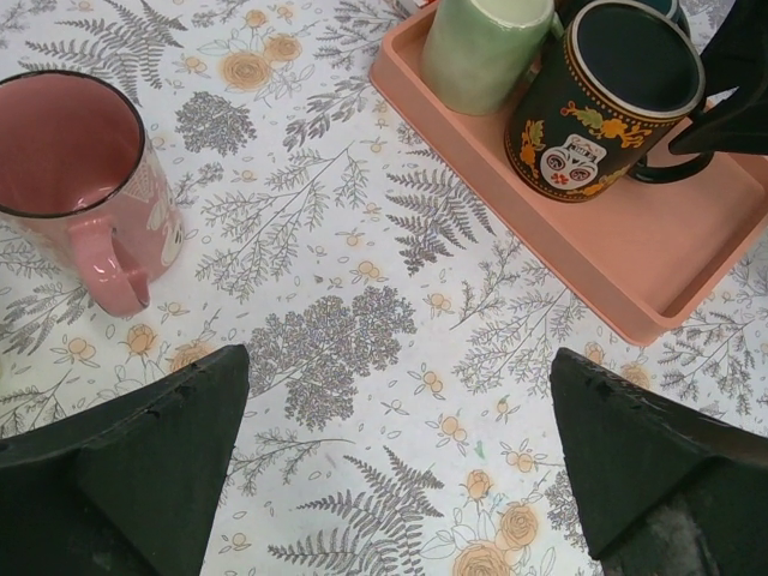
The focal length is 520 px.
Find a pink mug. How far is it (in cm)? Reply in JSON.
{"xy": [55, 162], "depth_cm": 30.5}
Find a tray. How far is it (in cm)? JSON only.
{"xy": [642, 246], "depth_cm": 43.6}
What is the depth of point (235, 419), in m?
0.140
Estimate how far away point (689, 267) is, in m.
0.439
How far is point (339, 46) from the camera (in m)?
0.459
